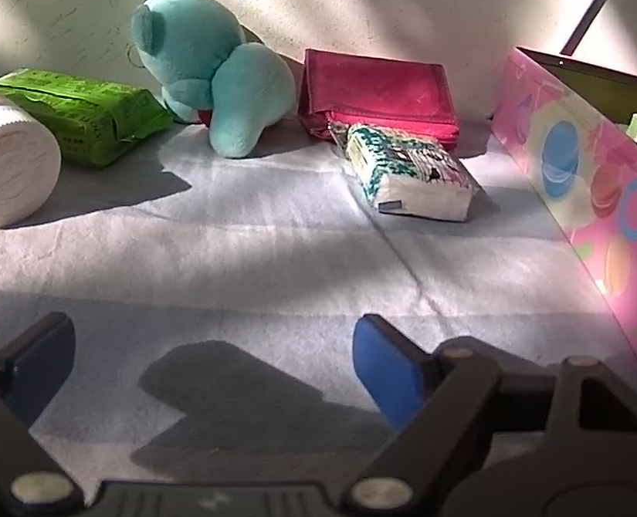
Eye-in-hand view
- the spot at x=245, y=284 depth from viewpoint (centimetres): 22.6
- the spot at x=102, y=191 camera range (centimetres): 26.2
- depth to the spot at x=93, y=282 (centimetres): 20.8
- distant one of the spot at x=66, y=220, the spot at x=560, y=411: spot at x=66, y=220
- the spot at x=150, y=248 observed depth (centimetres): 23.3
